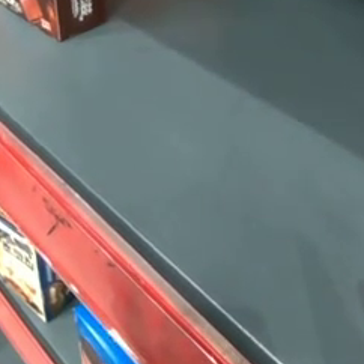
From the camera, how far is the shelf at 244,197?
Roughly 10.4 inches from the viewpoint.
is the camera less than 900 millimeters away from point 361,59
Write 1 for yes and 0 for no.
1
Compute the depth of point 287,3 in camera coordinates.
Its depth is about 16.2 inches.
